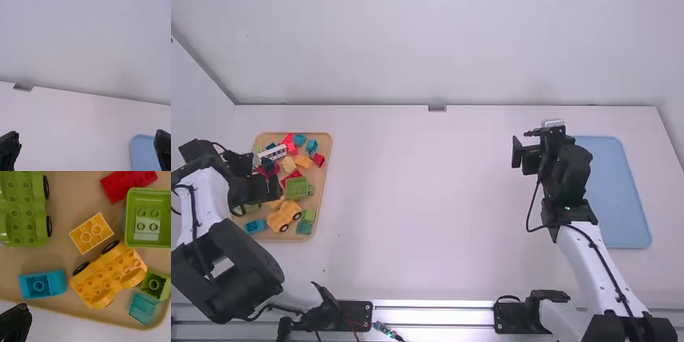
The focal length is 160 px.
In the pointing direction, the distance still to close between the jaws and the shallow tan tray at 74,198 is 16 centimeters.
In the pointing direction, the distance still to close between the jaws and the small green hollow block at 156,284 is 12 centimeters.
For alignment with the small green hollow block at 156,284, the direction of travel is right.
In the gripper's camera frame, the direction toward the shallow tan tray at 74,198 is up.
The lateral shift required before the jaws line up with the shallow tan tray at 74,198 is 4 centimeters left.
